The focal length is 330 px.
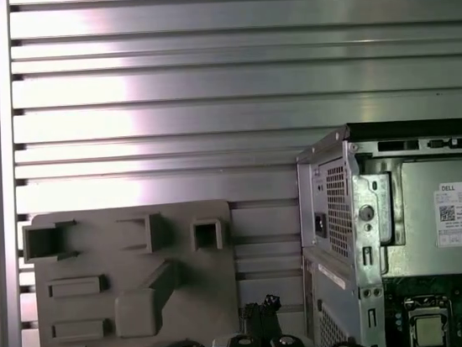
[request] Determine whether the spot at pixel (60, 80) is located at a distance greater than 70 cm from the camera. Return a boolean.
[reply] false
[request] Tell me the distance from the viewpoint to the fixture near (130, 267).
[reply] 35.9 cm
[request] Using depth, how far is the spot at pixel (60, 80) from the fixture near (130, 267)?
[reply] 22.5 cm
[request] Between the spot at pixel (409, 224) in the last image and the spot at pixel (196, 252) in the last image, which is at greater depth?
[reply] the spot at pixel (196, 252) in the last image
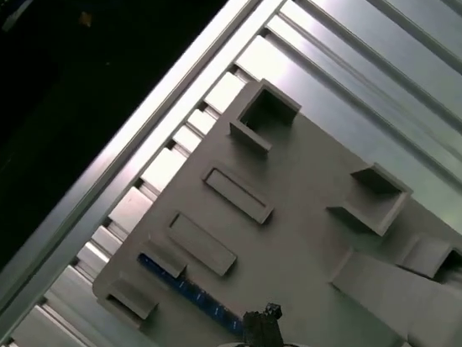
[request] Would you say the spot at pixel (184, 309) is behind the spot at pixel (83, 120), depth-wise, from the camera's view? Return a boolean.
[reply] false
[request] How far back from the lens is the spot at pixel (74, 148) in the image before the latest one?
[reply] 37.7 cm
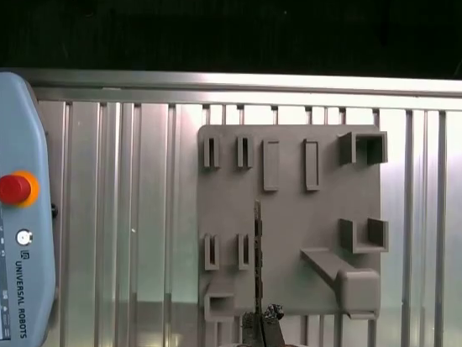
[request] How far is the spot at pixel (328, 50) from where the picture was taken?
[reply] 118.7 cm
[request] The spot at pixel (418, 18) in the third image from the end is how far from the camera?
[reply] 38.6 cm
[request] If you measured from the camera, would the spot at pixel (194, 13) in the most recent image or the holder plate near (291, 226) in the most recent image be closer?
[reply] the holder plate near (291, 226) in the most recent image
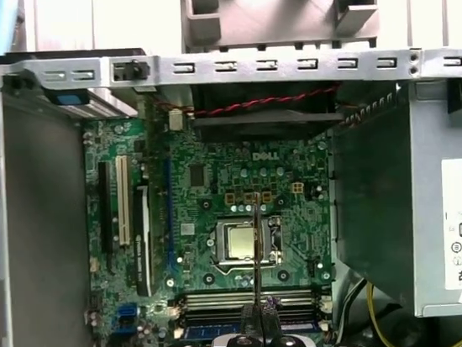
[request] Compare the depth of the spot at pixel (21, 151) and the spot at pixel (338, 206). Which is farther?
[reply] the spot at pixel (338, 206)
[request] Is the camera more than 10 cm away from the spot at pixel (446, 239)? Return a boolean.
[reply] true
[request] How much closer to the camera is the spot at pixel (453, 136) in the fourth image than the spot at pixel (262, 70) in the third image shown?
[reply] 98.6 cm
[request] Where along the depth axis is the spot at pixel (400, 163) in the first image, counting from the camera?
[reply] 21.3 cm
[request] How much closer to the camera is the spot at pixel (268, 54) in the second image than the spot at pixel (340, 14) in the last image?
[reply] 6.7 cm
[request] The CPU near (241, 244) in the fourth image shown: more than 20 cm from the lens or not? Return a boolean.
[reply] true
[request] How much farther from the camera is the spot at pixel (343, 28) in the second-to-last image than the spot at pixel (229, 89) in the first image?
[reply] 81.3 cm
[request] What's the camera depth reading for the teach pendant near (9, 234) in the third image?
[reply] 34.0 cm
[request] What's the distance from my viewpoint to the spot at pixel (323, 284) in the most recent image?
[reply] 33.3 cm
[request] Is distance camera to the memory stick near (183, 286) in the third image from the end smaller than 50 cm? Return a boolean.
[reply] true
